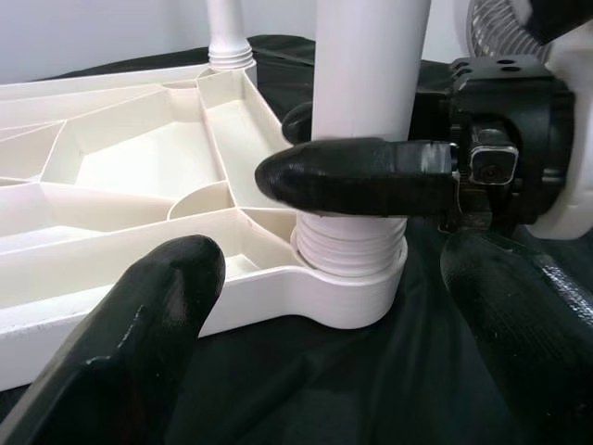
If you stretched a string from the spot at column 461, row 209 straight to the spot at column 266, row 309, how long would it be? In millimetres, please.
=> Around 82 mm.
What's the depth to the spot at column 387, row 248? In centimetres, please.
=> 13.6 cm or so.
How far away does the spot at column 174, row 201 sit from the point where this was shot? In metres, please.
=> Close to 0.180 m.
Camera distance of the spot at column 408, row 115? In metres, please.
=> About 0.114 m.
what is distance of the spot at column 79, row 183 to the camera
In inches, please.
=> Maybe 9.4 in.
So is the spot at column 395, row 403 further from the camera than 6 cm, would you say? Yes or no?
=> yes
